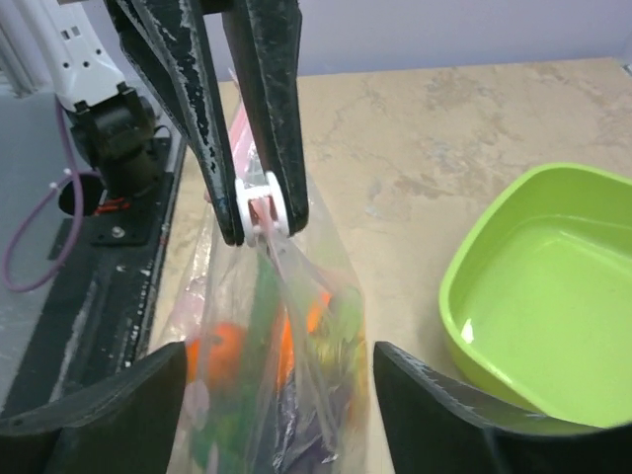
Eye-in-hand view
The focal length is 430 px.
The front-to-back separation from the spot at pixel (570, 315) back to the spot at pixel (399, 227) is 0.080 m.
The direct distance between the spot at pixel (541, 109) and the spot at pixel (570, 315) works out to 0.366 m.
Between the spot at pixel (276, 208) and the spot at pixel (541, 109), the one that comes first in depth is the spot at pixel (276, 208).
